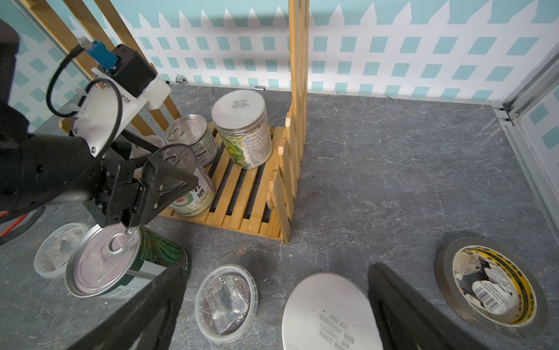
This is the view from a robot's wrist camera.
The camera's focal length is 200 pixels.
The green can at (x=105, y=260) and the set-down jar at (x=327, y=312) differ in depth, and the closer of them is the set-down jar.
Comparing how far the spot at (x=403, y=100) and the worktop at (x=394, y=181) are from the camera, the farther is the spot at (x=403, y=100).
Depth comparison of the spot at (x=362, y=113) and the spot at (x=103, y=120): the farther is the spot at (x=362, y=113).
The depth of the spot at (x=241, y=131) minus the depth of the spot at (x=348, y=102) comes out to -17 cm.
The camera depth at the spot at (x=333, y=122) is 43 cm.
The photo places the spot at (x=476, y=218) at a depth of 30 cm.
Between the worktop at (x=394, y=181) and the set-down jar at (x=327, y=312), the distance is 25 cm.
